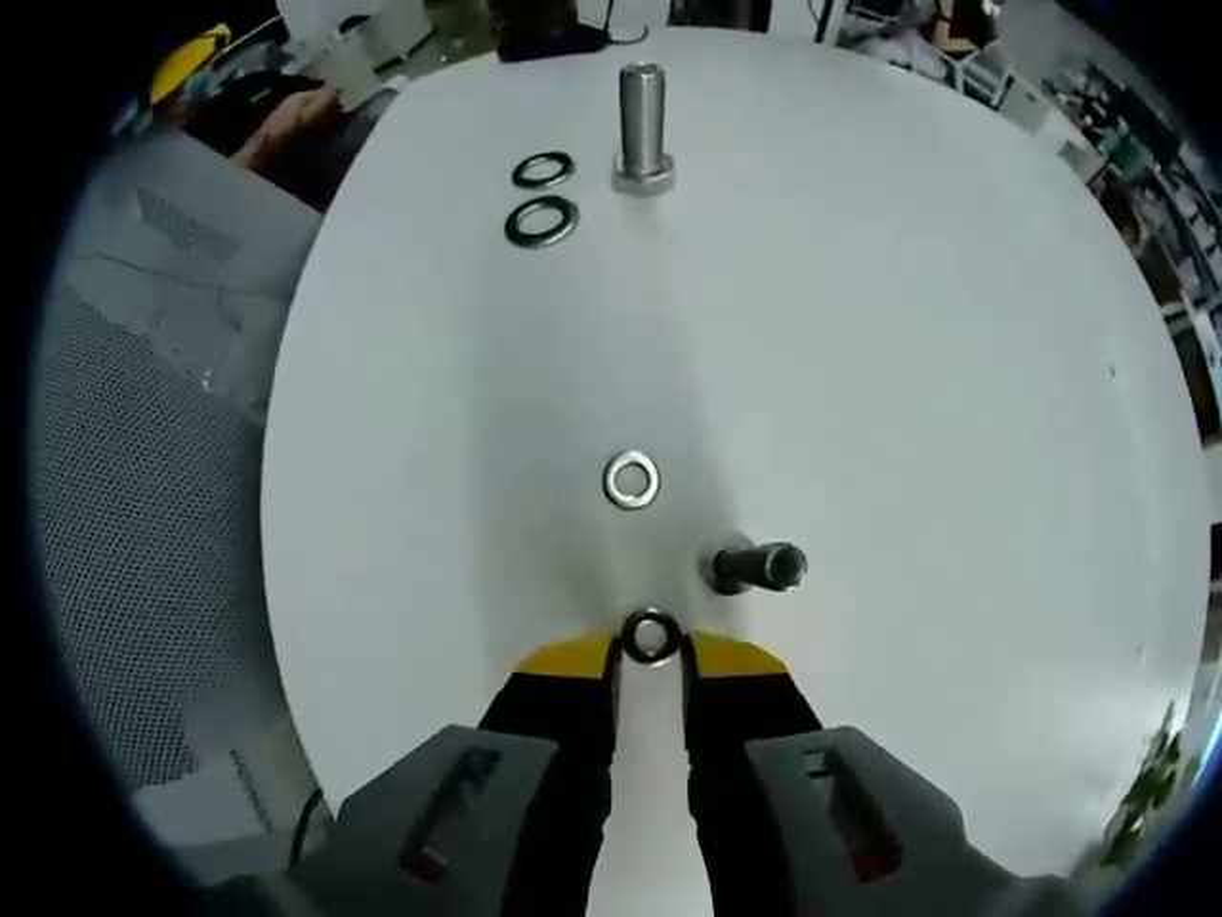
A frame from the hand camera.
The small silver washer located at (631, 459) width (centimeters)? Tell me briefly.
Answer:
Maybe 1.8 centimeters.
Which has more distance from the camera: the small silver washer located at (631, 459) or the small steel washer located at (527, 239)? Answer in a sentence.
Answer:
I think the small steel washer.
